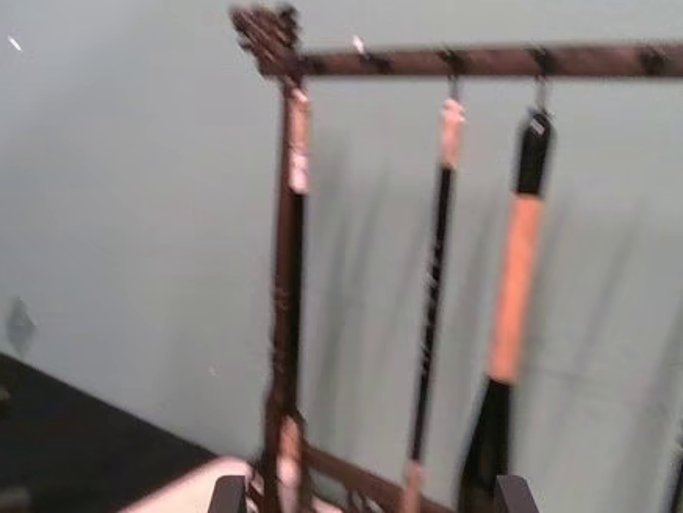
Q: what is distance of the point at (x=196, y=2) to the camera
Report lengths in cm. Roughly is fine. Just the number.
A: 52
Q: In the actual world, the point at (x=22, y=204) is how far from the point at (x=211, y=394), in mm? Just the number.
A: 340
